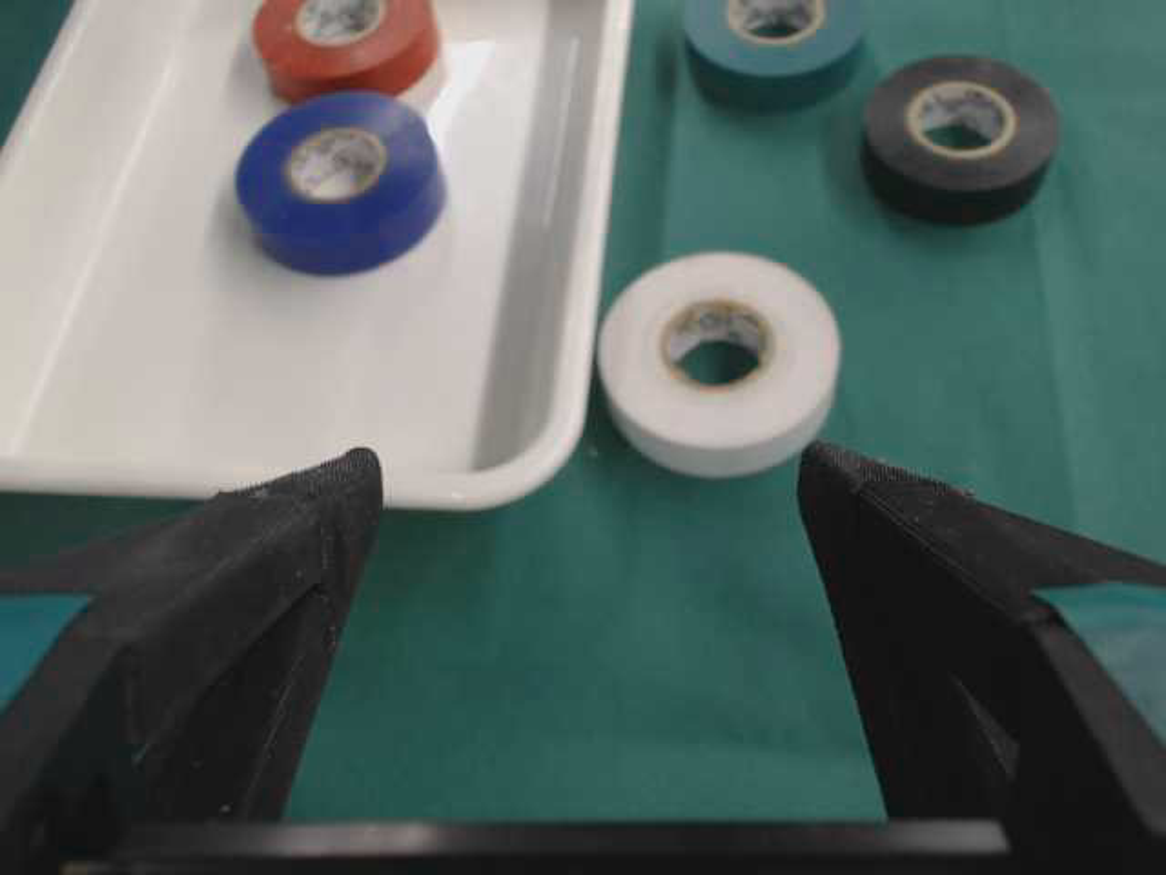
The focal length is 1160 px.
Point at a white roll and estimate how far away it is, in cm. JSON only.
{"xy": [731, 429], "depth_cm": 35.0}
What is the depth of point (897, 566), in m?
0.128
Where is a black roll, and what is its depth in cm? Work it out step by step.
Location: (961, 183)
Opposite edges: (864, 140), (1057, 140)
Size in pixels = 1057 - 864 = 193 px
True size: about 6.5 cm
Distance from the camera = focal length * true size / size in pixels = 1160 * 6.5 / 193 = 39.1 cm
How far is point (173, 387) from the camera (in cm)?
40.5
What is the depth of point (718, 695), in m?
0.328
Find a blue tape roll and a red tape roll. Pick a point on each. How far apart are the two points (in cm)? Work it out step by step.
Blue tape roll: at (337, 183), depth: about 43.8 cm
Red tape roll: at (321, 46), depth: about 46.0 cm
Difference across the image: about 6.0 cm
Depth difference = 46.0 - 43.8 = 2.2 cm
Straight-line distance = sqrt(difference across the image^2 + depth difference^2) = sqrt(6.0^2 + 2.2^2) = 6.4 cm
